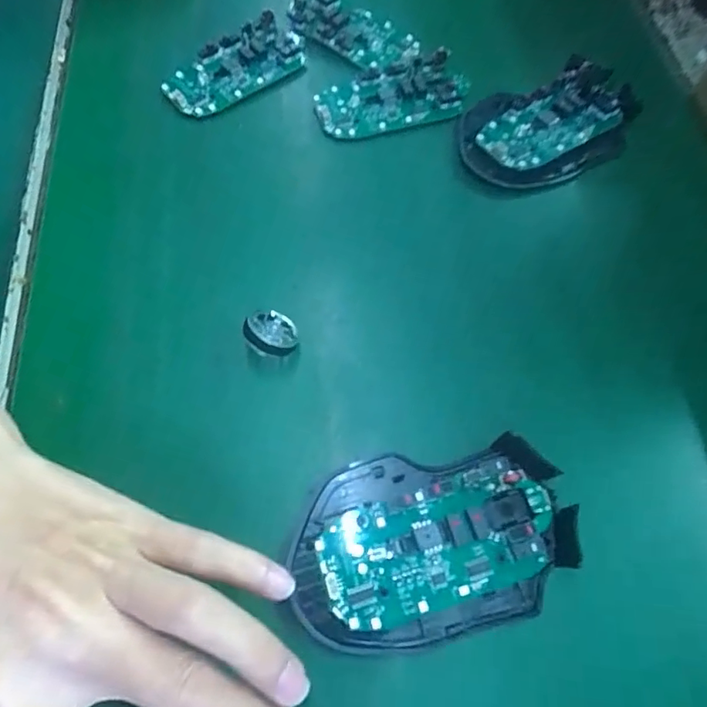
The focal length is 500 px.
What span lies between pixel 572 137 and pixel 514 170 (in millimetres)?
45

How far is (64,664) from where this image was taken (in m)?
0.141

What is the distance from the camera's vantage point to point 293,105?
31.5 centimetres

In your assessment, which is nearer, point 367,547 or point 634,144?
point 367,547

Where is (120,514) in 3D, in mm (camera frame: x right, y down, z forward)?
(-81, 56, 173)

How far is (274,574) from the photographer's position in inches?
6.95

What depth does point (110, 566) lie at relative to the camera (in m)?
0.155

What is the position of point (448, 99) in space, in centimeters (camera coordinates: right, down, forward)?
(5.8, -15.6, 30.6)

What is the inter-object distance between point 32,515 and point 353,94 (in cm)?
27.8

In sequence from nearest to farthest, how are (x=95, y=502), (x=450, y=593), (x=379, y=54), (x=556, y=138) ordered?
(x=95, y=502) → (x=450, y=593) → (x=556, y=138) → (x=379, y=54)

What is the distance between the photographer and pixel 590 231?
330 millimetres

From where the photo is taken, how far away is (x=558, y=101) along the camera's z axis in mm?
303

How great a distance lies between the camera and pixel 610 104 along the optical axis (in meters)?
0.302

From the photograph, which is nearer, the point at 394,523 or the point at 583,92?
the point at 394,523

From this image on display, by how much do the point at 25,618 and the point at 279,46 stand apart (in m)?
0.329

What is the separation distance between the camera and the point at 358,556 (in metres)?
0.200

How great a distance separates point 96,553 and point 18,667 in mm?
33

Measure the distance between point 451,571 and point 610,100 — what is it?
0.943ft

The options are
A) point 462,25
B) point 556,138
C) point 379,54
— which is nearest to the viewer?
point 556,138

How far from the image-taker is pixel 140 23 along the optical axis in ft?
1.178

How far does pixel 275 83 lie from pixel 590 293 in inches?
10.40

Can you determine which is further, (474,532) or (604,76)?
(604,76)

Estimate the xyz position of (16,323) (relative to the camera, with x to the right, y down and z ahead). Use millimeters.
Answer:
(-169, -15, 250)
